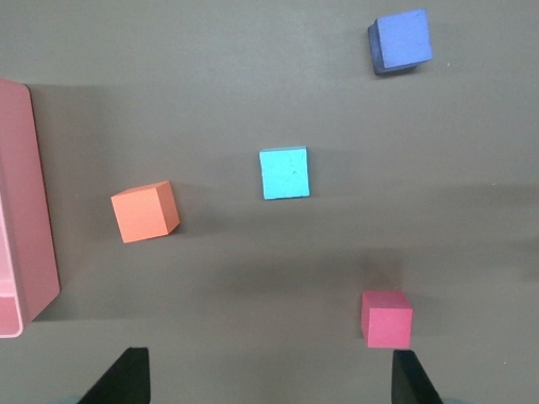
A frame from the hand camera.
Considering only up and down in the image, which one takes the gripper toward the blue block at <398, 36>?
A. up
B. down
Answer: A
Which way must the blue block at <398, 36> move, left or right in the image, to line up with the gripper?
A. left
B. right
Answer: A
Along the horizontal axis, is the end effector left of the bottom block at <386, 309>?
A. No
B. Yes
Answer: B
Does the gripper overshoot the blue block at <398, 36> with its fingertips when it advances 20 cm in its pointing direction?
A. Yes
B. No
Answer: B
Image-space vertical direction of the blue block at <398, 36> relative to the bottom block at <386, 309>: up or down?
A. up
B. down
Answer: A
